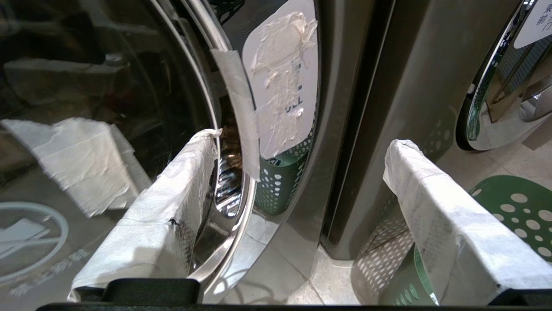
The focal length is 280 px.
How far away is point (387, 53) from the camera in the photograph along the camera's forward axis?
242 millimetres

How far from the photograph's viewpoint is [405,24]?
22.1 centimetres
